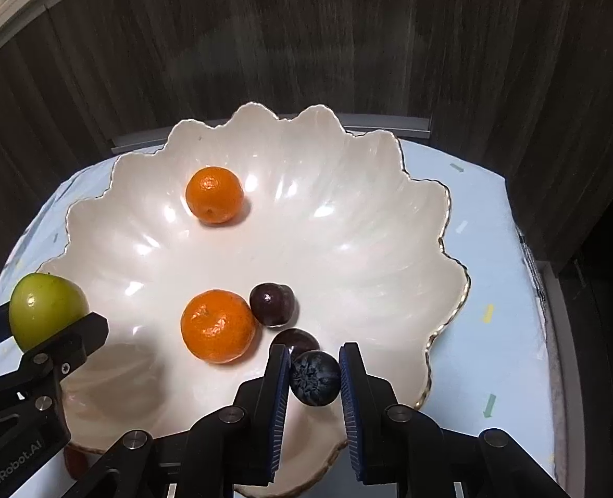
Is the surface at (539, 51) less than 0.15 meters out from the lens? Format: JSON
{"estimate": false}

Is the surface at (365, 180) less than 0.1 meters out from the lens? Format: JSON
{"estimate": false}

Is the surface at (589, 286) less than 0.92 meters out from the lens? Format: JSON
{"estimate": true}

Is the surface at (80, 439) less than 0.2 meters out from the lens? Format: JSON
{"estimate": true}

